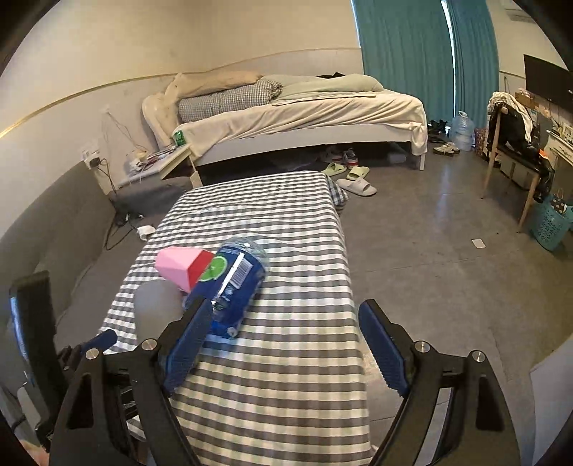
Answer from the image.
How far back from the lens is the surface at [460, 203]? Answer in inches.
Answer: Approximately 43.9 inches
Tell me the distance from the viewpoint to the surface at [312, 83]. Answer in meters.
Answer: Approximately 1.637 meters
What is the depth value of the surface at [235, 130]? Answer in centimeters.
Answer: Approximately 143.3 centimeters
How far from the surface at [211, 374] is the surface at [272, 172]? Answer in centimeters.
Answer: Approximately 173.7 centimeters
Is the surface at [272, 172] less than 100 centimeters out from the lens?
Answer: No
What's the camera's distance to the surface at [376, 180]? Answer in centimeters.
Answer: Approximately 143.9 centimeters
